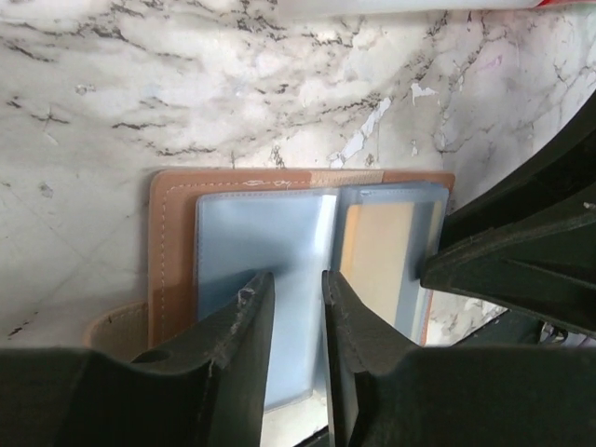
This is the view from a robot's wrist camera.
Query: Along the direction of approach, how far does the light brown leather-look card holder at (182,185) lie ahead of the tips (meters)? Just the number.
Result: 0.006
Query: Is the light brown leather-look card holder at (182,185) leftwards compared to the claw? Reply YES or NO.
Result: YES
